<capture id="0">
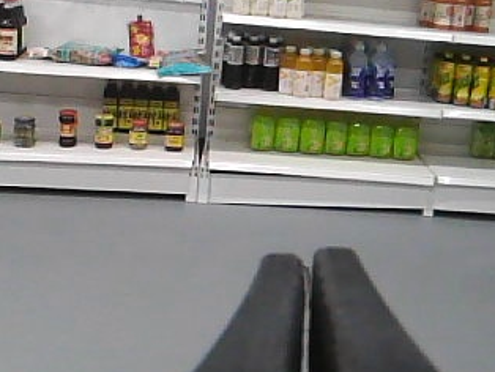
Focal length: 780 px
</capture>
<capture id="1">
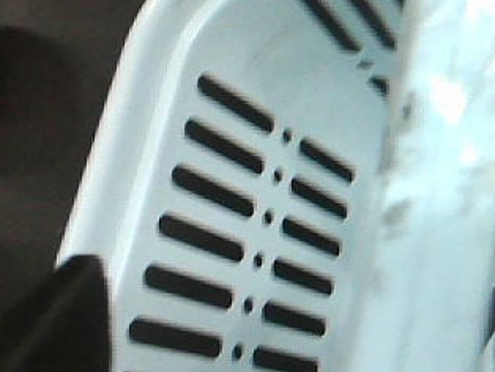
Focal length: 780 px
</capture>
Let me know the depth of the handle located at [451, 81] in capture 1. Roughly 0.09m.
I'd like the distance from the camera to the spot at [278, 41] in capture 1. Roughly 0.26m.
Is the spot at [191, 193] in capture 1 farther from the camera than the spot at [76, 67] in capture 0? No.
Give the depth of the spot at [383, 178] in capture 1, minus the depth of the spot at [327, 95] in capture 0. -2.78m.
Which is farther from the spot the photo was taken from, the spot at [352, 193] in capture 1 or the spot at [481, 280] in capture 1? The spot at [352, 193] in capture 1.
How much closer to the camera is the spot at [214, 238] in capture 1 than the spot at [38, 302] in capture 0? 1.85m.
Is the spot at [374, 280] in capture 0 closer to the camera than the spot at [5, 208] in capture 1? No.
